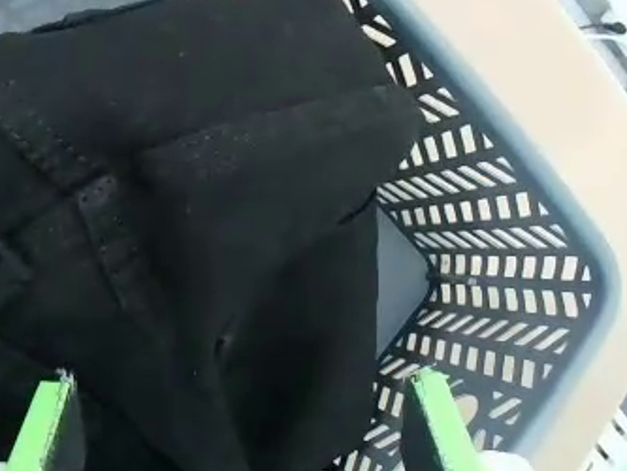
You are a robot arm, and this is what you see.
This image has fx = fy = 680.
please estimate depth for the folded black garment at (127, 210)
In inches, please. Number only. 6.4
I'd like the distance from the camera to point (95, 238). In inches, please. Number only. 6.4
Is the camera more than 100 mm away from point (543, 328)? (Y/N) Y
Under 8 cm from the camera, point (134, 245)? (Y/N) N
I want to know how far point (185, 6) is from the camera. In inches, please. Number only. 6.7
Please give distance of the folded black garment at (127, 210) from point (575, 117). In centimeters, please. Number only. 33.8
